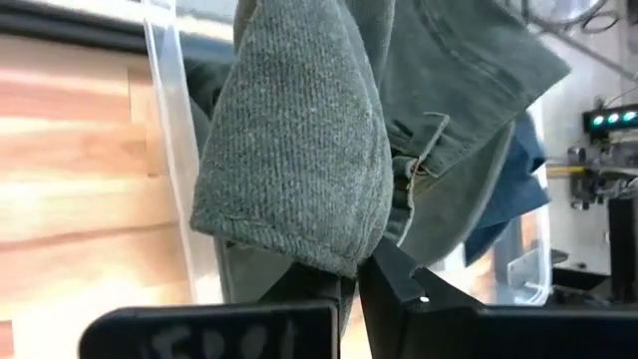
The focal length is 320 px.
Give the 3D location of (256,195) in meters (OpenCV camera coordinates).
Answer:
(-0.015, 0.003, 0.077)

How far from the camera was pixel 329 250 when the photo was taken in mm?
77

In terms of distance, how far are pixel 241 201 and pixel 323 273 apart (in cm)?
2.5

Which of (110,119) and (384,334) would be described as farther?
(110,119)

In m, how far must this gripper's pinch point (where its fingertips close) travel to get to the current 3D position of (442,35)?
0.137

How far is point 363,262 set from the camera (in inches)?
3.31

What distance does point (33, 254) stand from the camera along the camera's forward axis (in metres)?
0.225

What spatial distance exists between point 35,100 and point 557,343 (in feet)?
1.032

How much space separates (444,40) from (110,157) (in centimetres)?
25.9

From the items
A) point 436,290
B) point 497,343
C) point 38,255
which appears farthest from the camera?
point 38,255

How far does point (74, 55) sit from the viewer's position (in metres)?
0.247

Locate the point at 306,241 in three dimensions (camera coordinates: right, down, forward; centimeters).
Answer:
(-0.4, 1.4, 7.5)

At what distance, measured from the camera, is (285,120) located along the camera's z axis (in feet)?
0.263

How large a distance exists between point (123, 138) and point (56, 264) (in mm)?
106

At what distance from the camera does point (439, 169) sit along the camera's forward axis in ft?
0.554

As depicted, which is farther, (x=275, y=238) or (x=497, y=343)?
(x=275, y=238)

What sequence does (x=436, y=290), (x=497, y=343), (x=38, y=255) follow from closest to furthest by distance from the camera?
(x=497, y=343), (x=436, y=290), (x=38, y=255)

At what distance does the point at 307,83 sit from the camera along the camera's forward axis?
0.270 ft

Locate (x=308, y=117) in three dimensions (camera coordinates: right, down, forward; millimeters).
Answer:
(-3, -16, 81)

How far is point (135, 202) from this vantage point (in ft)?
0.876

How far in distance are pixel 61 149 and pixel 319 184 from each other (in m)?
0.252

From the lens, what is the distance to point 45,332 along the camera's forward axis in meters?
0.226

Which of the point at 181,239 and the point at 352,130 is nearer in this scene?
the point at 352,130

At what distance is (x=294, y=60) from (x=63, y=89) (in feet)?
0.822

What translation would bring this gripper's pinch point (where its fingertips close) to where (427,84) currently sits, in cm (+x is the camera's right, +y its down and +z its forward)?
(4.9, -7.4, 7.0)

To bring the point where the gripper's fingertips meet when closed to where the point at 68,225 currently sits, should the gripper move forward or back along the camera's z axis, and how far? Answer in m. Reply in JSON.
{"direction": "forward", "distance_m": 0.128}

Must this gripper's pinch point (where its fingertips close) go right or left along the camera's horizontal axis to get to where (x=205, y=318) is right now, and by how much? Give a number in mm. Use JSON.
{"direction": "left", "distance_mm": 23}
